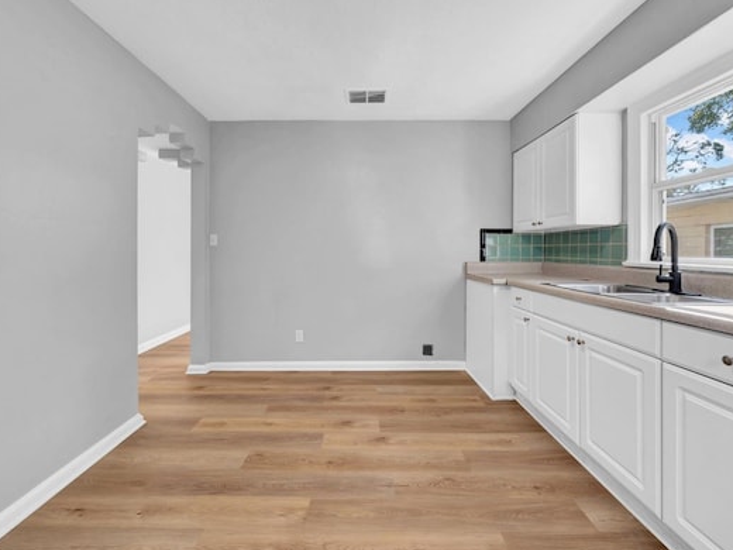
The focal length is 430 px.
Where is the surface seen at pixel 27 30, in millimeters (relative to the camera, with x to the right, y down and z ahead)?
(-1480, -1069, 1854)

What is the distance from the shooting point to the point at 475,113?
3.83m

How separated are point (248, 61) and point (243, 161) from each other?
1361mm

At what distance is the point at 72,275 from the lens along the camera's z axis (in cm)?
215

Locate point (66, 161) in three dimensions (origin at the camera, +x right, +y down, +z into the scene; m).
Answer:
(-1.48, -0.56, 2.11)

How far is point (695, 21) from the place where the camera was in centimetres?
182

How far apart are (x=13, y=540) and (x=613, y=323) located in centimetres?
259

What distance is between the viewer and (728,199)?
7.28 feet

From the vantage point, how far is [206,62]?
2764mm

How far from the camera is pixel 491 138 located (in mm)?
4061

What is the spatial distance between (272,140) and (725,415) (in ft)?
12.2

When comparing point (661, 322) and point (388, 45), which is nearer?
point (661, 322)

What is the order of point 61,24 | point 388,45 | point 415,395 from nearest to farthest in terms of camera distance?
point 61,24 < point 388,45 < point 415,395

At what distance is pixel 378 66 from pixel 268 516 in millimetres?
2651

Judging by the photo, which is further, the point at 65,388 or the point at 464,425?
the point at 464,425

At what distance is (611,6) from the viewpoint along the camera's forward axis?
215 centimetres

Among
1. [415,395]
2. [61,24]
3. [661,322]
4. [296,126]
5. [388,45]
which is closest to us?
[661,322]

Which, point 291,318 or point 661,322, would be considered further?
point 291,318

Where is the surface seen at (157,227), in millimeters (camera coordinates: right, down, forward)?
(-2616, -593, 5357)

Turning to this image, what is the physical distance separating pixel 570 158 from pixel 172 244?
4940mm

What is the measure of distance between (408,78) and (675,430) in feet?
8.42

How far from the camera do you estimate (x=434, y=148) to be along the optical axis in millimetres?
4042

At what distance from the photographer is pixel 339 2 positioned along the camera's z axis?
6.99 ft
